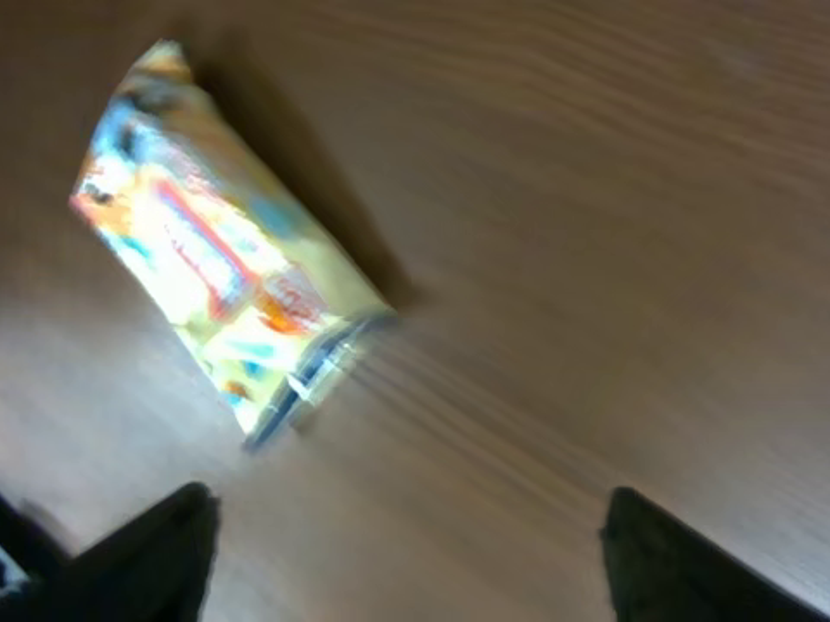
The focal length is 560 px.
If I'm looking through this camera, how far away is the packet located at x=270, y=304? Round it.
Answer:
Roughly 29 centimetres
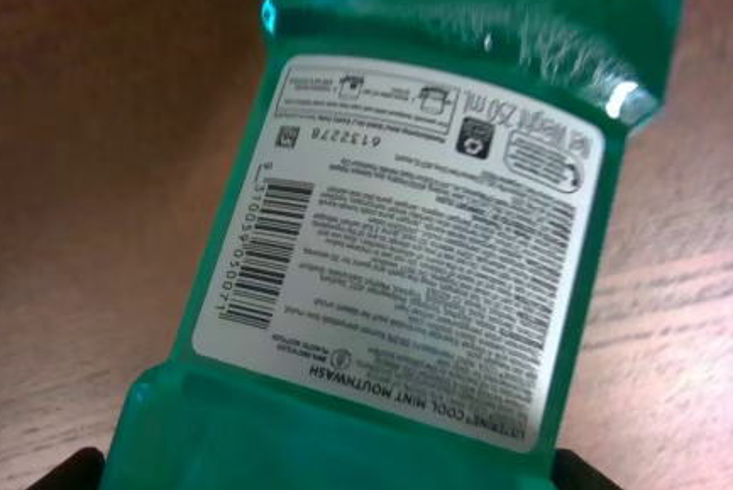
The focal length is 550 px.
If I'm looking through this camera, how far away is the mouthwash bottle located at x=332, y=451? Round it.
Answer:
Roughly 7 centimetres
